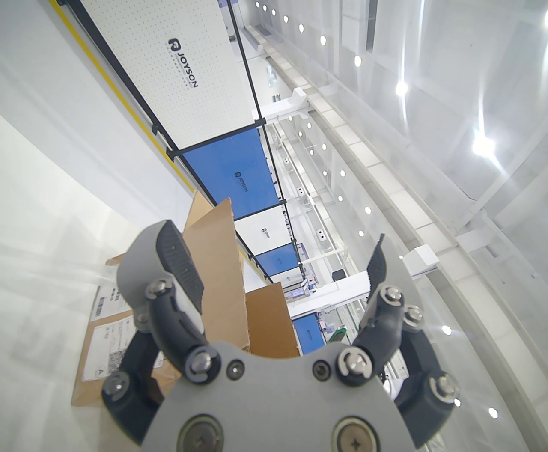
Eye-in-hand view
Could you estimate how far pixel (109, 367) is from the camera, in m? 0.252 metres
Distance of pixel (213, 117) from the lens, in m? 2.184 metres
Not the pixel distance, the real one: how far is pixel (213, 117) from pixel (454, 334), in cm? 984.9 centimetres
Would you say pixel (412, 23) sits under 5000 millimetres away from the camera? no
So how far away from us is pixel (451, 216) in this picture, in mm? 7418 millimetres
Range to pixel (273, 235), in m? 4.270 metres
